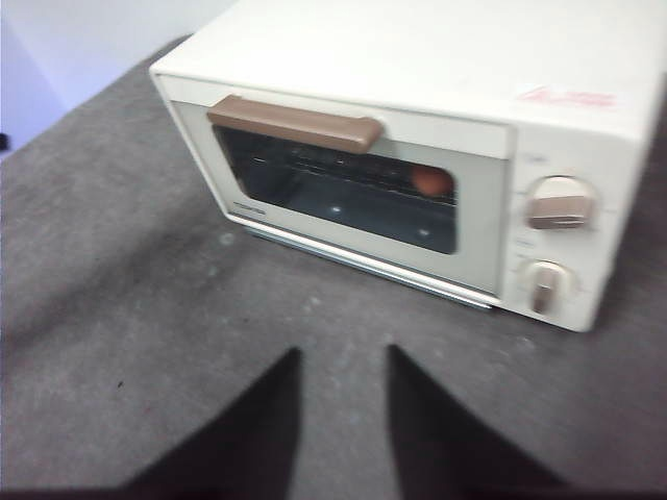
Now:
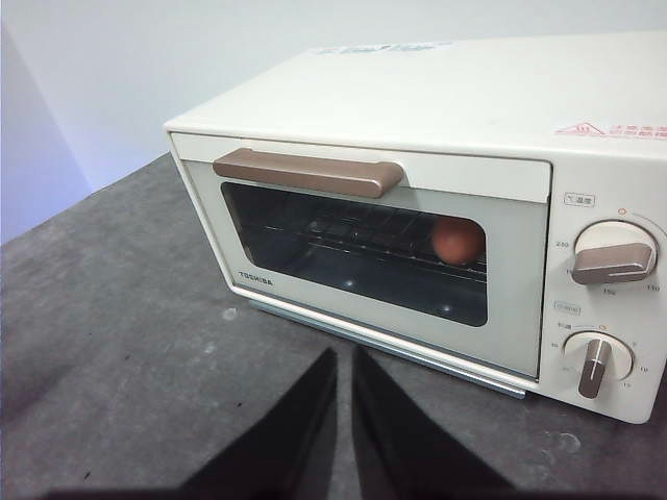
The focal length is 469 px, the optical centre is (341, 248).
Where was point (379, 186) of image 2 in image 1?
[364, 144]
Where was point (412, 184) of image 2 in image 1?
[393, 137]
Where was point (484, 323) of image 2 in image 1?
[455, 252]
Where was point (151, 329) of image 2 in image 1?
[155, 254]
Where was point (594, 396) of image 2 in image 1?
[545, 312]
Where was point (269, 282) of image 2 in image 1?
[262, 212]
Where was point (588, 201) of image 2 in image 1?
[542, 160]
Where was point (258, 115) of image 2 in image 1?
[245, 59]
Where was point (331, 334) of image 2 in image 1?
[323, 258]
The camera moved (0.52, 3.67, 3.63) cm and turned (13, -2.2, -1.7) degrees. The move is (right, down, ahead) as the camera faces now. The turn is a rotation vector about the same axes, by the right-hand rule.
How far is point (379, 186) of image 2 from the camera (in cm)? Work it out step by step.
Match in image 1: (364, 144)
Lens distortion: small
With the camera's turn undone = (364, 144) rotated by (-13, 2.2, 1.7) degrees = (383, 253)
Disparity in y = 253 - 186 = 67 px
Pixels from centre = 253 - 248 = 5 px
Depth = (focal length · move down - pixels from centre · move ahead) / disparity = (469 · 3.67 - 5 · 3.63) / 67 = (1721.23 - 18.15) / 67 = 1703.08 / 67 = 25.4 cm
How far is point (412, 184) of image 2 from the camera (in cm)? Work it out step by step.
Match in image 1: (393, 137)
Lens distortion: small
With the camera's turn undone = (393, 137) rotated by (-13, 2.2, 1.7) degrees = (411, 247)
Disparity in y = 247 - 184 = 63 px
Pixels from centre = 247 - 248 = -1 px
Depth = (focal length · move down - pixels from centre · move ahead) / disparity = (469 · 3.67 - (-1) · 3.63) / 63 = (1721.23 - (-3.63)) / 63 = 1724.86 / 63 = 27.4 cm
